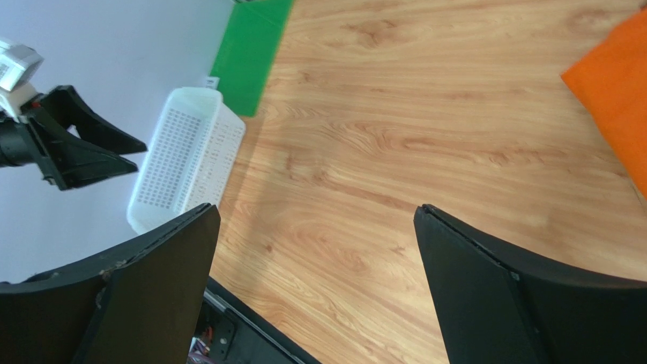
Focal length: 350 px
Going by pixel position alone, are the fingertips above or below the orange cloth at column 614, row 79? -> below
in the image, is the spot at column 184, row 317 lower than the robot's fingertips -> yes
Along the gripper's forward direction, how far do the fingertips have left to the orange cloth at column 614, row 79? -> 19.4 centimeters
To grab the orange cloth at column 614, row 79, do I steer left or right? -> right
